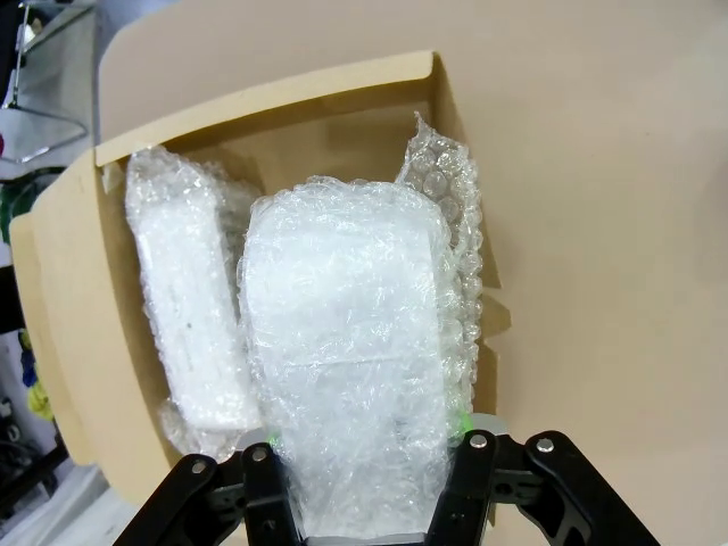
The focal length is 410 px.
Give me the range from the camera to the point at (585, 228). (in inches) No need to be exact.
Roughly 10 inches
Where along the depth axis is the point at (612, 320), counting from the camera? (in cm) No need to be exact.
Roughly 25 centimeters
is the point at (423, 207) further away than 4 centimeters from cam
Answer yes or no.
Yes
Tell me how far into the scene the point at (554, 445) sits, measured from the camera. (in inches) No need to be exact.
Roughly 4 inches
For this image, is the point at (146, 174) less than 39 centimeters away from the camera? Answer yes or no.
Yes
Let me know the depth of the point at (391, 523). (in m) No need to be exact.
Roughly 0.11 meters
